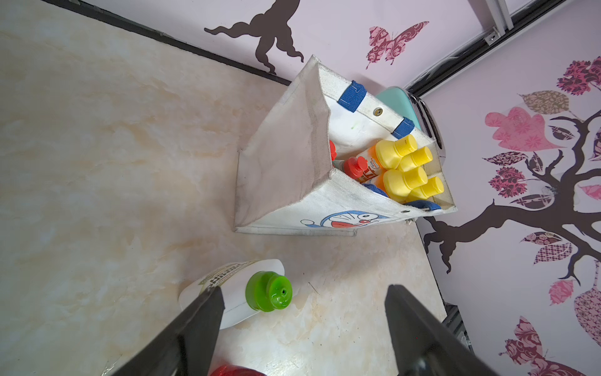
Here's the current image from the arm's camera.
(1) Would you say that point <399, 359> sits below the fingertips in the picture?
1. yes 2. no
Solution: 1
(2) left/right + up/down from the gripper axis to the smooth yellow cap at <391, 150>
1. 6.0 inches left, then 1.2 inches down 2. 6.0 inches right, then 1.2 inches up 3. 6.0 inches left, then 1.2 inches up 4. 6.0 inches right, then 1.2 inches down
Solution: 4
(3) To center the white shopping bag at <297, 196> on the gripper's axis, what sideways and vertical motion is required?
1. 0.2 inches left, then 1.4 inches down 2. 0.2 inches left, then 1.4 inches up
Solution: 1
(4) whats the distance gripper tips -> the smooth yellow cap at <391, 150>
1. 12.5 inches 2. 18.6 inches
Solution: 1
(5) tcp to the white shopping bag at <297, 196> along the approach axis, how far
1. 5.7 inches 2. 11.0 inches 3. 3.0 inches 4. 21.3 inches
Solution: 1
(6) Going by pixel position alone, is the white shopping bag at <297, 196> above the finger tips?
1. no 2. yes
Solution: 2
